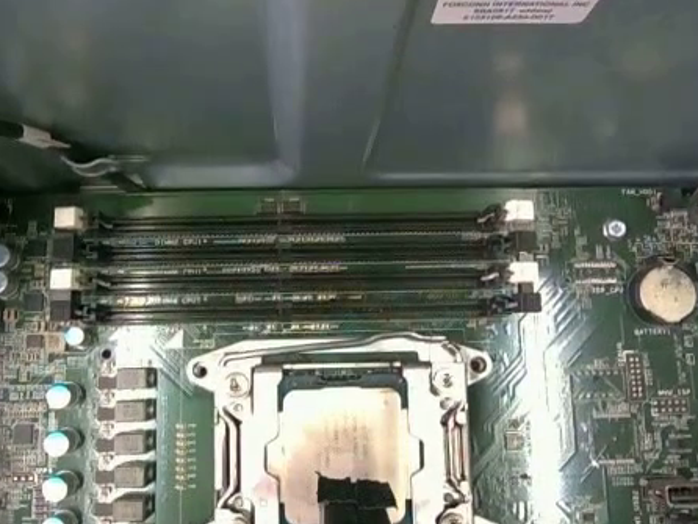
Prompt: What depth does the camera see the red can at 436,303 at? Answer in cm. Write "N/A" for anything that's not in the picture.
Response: N/A

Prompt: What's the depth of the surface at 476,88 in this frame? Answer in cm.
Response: The camera is separated from the surface at 476,88 by 15.4 centimeters.

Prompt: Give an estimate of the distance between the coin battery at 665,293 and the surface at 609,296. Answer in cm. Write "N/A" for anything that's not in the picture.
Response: The distance separating the coin battery at 665,293 and the surface at 609,296 is roughly 1.8 centimeters.

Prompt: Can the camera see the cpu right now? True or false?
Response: True.

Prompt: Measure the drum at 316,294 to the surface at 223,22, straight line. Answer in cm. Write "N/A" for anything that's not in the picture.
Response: N/A

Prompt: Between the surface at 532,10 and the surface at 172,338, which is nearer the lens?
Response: Of the surface at 172,338 and the surface at 532,10, the camera is closer to the surface at 532,10.

